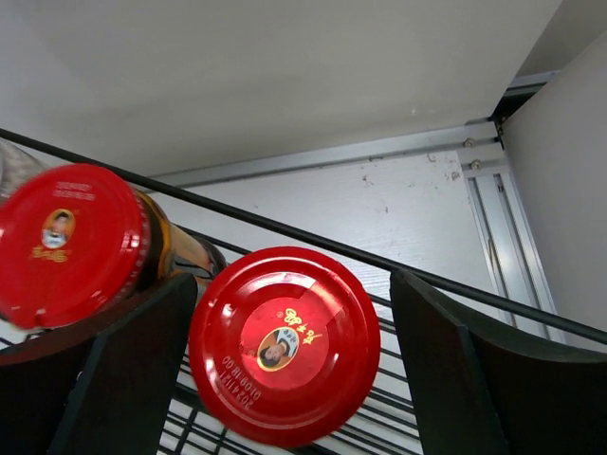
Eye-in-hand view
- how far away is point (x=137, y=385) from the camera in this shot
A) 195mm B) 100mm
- B
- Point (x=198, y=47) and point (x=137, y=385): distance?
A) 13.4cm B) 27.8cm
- B
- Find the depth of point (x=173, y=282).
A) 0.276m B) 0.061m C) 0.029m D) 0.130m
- D
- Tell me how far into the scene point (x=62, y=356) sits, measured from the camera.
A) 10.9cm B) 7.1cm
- B
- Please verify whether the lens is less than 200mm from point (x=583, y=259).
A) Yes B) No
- B
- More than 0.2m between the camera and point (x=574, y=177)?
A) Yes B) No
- A
